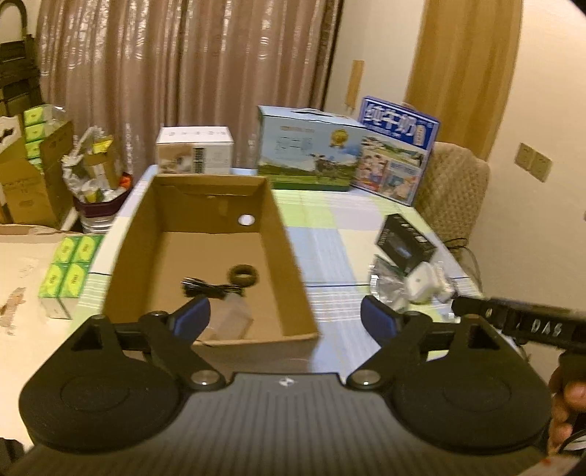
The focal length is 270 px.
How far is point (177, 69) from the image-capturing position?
119.3cm

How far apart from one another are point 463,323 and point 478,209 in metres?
1.17

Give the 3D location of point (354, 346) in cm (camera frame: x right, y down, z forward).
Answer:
(10.2, 17.1, 37.5)

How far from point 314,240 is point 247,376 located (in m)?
0.52

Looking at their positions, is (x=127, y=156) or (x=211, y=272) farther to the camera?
(x=127, y=156)

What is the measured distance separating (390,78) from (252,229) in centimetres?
71.7

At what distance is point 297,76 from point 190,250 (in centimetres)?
126.9

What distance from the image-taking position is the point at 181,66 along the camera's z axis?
3.911 feet

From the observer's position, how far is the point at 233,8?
1069mm

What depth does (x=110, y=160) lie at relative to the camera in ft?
3.04

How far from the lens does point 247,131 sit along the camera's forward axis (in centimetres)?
153.4

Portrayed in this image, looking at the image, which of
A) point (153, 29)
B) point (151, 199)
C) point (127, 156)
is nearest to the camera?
point (151, 199)

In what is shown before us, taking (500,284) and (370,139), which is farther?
(500,284)

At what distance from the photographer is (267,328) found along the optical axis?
1.243 feet

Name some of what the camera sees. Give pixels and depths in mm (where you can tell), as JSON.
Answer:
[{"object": "curtain", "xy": [183, 65], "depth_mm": 1186}, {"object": "open cardboard box", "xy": [289, 256], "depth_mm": 339}, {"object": "coiled black cable", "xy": [209, 287]}, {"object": "dark ring", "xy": [244, 275]}]

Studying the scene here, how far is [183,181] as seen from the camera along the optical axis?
0.46 m

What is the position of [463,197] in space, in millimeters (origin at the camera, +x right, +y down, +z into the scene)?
(704, -140, 909)

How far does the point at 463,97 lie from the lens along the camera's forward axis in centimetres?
72.7
